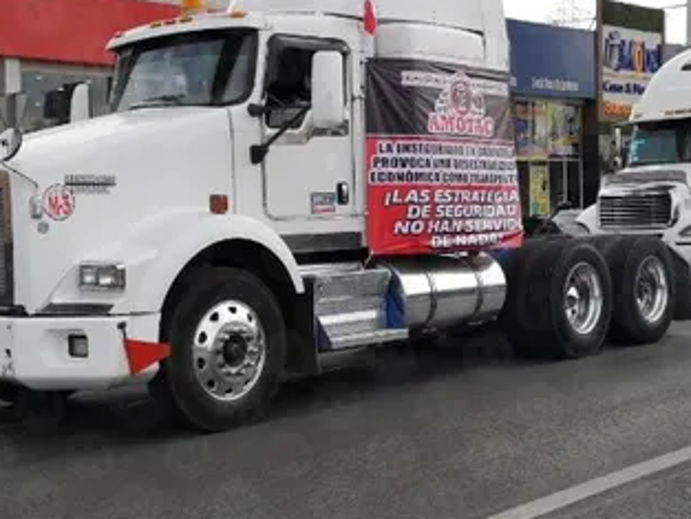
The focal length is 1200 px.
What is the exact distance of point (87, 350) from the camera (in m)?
7.39

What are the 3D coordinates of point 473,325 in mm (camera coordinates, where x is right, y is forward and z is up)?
(1134, 10550, -587)

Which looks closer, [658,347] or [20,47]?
[658,347]

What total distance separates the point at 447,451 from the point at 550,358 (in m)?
3.80

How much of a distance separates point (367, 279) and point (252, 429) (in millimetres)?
1661

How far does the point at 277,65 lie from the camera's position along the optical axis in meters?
8.63

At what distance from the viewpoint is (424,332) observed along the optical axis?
31.8 ft

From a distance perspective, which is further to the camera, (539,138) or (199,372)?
(539,138)

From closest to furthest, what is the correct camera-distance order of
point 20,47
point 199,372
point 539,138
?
point 199,372
point 20,47
point 539,138

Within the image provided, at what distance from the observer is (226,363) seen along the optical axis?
7.99 meters

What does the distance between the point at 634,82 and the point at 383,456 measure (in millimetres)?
22401

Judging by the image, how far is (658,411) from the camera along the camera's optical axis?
786 centimetres

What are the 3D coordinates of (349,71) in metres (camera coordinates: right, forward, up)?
(0.04, 9.10, 1.42)

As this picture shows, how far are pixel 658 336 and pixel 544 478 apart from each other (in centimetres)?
563

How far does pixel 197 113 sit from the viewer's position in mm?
8363

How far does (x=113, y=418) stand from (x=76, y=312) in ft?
4.74

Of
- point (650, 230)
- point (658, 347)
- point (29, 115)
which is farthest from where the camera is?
point (650, 230)

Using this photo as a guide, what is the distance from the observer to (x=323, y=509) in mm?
5851

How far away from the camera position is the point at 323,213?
8.96 metres

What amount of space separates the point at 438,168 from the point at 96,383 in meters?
3.52

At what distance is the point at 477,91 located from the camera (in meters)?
10.0

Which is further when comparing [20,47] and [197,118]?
[20,47]

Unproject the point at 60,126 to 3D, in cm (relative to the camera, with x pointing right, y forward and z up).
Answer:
(-204, 892, 96)
